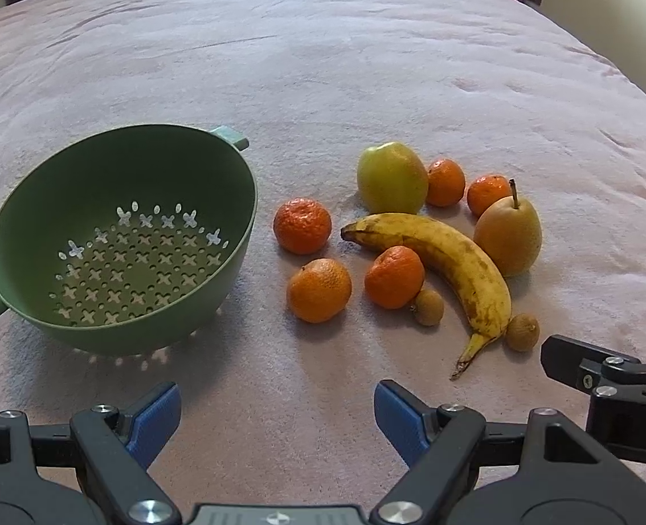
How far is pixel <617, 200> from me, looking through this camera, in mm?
I'd say 429 mm.

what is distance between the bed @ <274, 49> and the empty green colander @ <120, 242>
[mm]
Looks like 437 mm.

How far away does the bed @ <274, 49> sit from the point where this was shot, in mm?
It's about 612 mm away.

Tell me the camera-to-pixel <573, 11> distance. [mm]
Approximately 1658 mm.

